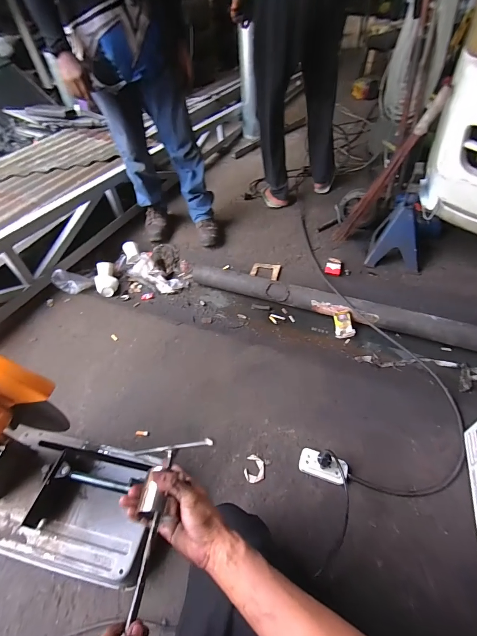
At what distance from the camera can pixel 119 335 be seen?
123.1 cm

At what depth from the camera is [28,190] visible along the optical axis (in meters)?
1.68

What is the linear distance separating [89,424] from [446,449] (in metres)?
1.04

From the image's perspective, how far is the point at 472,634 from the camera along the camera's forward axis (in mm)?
641

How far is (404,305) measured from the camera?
1335 millimetres

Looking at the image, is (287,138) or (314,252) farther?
(287,138)

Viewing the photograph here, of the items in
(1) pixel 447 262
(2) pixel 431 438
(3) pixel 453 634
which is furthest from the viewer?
(1) pixel 447 262

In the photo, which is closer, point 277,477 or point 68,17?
point 277,477

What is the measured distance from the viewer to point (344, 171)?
2080 mm

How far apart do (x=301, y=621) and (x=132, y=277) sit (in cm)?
142.1

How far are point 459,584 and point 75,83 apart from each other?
178.3cm

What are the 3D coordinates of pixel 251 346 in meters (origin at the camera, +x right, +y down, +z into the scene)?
(0.048, 0.104, 1.148)

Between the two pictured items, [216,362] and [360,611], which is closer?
[360,611]

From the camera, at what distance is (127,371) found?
3.635ft

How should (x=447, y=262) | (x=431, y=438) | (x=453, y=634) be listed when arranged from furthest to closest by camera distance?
(x=447, y=262) > (x=431, y=438) > (x=453, y=634)

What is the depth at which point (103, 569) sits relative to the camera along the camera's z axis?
2.186ft

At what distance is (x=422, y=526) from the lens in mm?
765

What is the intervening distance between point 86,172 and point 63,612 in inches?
75.36

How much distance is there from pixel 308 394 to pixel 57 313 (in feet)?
3.52

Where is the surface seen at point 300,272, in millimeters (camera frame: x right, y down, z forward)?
(277, -204, 1417)

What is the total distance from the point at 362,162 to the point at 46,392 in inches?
84.08

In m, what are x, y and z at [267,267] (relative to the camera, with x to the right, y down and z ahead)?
(0.133, -0.233, 1.470)

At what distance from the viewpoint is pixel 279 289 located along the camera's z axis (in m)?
1.30
